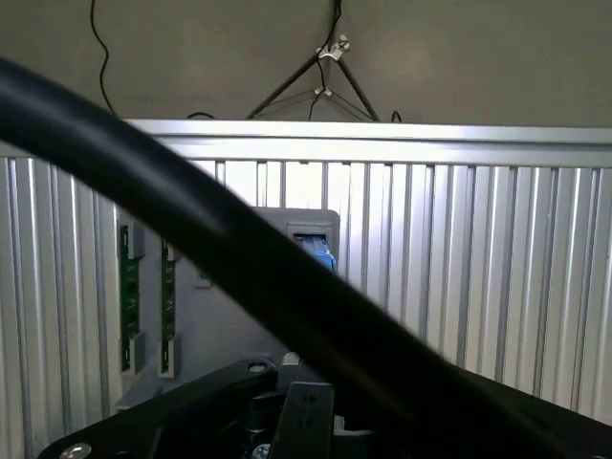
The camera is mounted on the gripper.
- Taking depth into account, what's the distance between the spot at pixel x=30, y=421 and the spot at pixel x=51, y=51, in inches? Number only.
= 47.3
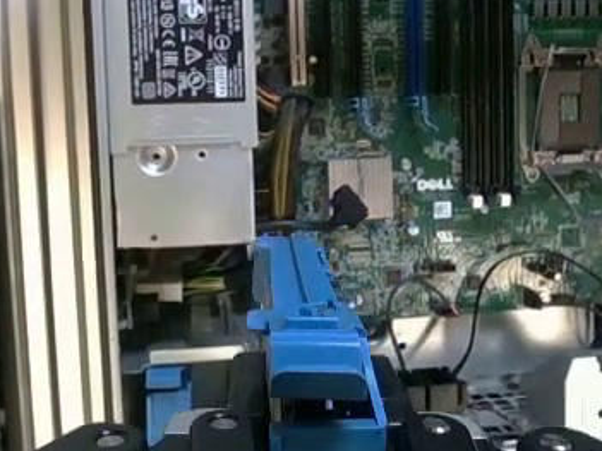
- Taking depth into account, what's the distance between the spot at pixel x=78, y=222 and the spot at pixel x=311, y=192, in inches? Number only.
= 6.4
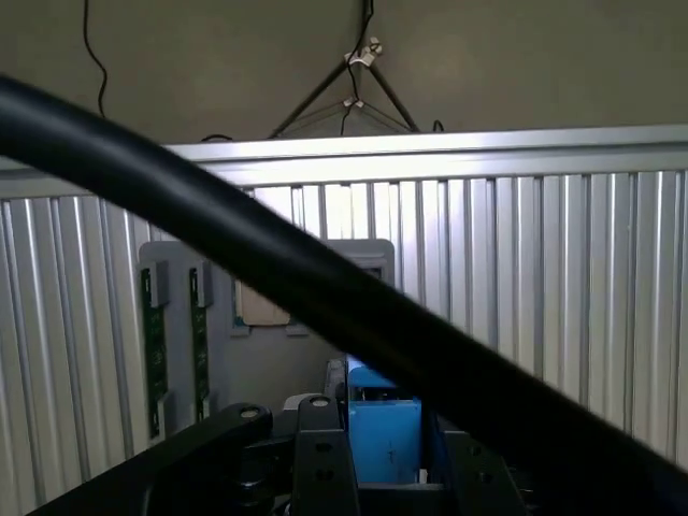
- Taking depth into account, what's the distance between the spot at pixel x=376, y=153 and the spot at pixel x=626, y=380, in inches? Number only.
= 11.6
